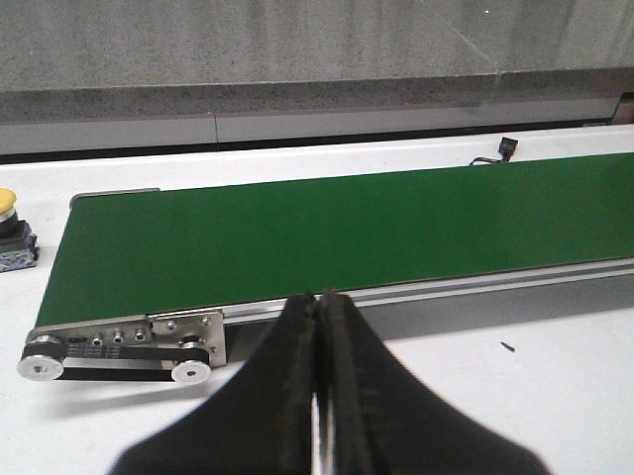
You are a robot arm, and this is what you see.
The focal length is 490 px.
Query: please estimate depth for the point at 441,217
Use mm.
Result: 453 mm
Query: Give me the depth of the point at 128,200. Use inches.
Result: 17.9 in
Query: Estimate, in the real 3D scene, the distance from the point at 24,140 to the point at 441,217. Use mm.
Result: 506 mm
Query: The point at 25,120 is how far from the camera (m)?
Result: 0.581 m
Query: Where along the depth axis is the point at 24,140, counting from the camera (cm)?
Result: 60.3 cm
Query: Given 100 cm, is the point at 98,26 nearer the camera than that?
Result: yes
